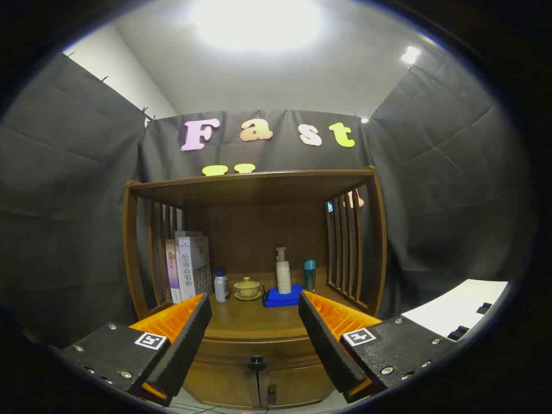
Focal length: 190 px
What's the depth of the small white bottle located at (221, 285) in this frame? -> 491 millimetres
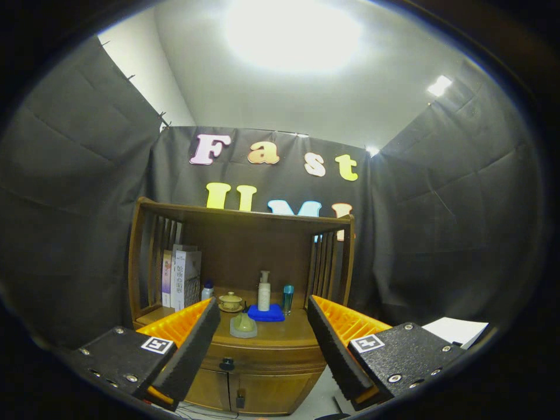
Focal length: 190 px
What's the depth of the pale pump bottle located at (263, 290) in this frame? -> 615 millimetres
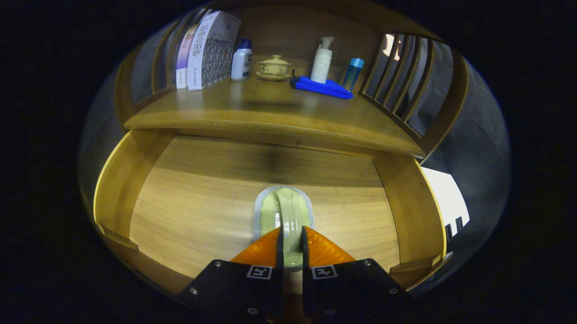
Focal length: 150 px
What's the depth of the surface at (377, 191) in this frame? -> 264 millimetres
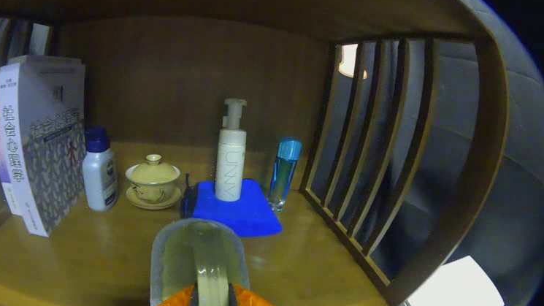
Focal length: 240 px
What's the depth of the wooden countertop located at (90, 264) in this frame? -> 171 millimetres
